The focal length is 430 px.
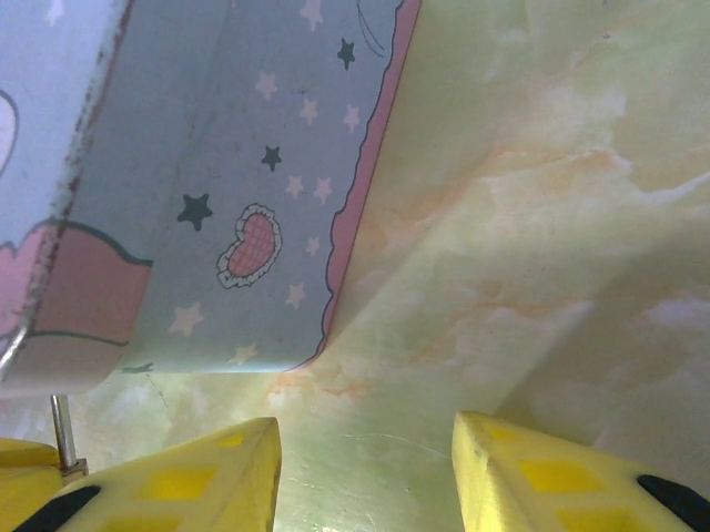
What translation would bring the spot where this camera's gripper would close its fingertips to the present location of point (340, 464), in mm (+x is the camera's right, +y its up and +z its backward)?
(-6, -14, -17)

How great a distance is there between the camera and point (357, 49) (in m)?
0.105

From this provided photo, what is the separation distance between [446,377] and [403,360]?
1.2cm

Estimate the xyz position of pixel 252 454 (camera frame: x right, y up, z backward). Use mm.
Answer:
(-18, -32, -73)

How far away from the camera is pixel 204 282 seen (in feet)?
0.267

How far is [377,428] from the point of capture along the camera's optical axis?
10.7cm

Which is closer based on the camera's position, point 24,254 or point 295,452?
point 24,254

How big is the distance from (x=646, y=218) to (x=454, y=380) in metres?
0.053

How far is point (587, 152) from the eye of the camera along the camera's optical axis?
95 mm

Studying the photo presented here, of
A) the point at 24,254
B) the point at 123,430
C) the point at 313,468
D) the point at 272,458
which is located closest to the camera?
the point at 24,254

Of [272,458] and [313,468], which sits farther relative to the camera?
[313,468]

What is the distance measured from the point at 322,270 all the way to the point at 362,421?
40 millimetres

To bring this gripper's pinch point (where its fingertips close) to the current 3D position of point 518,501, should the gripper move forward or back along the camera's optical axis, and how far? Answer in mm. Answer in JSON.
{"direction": "back", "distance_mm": 35}

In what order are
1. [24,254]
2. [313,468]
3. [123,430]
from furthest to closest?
1. [123,430]
2. [313,468]
3. [24,254]

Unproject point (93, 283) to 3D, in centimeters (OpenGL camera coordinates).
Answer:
(-3.7, -0.2, -6.1)

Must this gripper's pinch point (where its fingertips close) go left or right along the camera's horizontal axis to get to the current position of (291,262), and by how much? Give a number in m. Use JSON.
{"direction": "left", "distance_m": 0.017}

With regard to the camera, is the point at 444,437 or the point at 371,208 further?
the point at 371,208

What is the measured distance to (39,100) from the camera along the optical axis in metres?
0.063

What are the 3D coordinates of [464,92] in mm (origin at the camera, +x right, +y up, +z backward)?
(28, 46, -113)

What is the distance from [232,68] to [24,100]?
3.2 cm

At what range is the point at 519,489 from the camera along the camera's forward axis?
0.061 metres

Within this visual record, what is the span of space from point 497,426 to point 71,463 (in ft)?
0.435

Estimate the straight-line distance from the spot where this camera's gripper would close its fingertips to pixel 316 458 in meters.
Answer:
0.028

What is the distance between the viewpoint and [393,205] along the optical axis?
0.117m

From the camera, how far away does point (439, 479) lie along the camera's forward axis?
0.320 ft

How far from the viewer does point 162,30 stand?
2.42 inches
